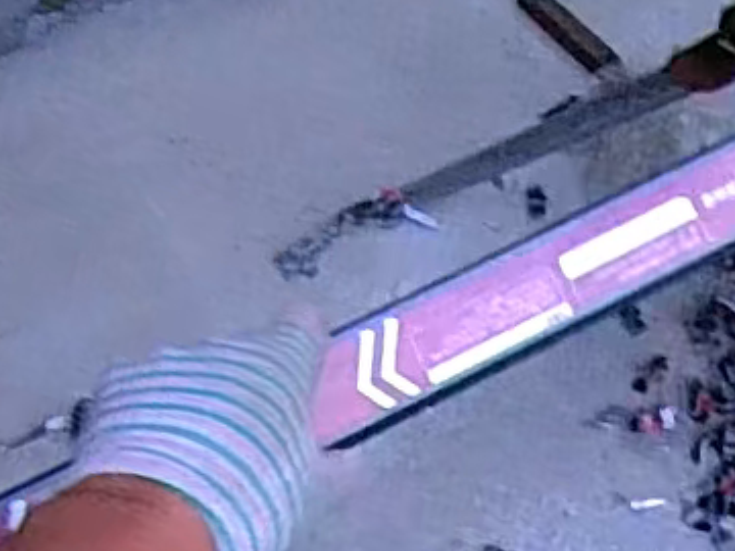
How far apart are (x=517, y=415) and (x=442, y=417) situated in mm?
58

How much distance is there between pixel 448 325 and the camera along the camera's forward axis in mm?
511

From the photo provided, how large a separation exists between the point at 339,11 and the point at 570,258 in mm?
669

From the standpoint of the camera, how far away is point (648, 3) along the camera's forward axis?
1.067 m

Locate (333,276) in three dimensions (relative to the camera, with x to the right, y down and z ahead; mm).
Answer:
(-28, 1, 979)

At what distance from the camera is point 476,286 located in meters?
0.517

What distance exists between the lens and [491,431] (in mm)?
870

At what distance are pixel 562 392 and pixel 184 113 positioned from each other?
0.432 meters

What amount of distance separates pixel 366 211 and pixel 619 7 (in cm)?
32.5

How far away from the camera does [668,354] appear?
89.1 cm

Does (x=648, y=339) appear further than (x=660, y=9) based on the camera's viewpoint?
No

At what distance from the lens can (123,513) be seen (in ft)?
1.336

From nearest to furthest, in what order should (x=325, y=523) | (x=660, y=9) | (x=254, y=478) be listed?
(x=254, y=478)
(x=325, y=523)
(x=660, y=9)

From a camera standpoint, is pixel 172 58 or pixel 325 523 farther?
pixel 172 58

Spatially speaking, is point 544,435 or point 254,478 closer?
point 254,478

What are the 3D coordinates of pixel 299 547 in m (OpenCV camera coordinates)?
(-0.048, 0.193, 0.822)

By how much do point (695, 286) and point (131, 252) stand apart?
470 mm

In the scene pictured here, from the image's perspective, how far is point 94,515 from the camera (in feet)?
1.327

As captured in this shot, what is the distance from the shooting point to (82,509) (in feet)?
1.334

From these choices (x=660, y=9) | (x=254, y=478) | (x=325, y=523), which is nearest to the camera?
(x=254, y=478)

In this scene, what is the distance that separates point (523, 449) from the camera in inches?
34.00

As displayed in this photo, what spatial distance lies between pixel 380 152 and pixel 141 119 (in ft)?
0.723

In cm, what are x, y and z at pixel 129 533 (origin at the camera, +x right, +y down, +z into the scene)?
(-8.1, 8.8, 39.8)
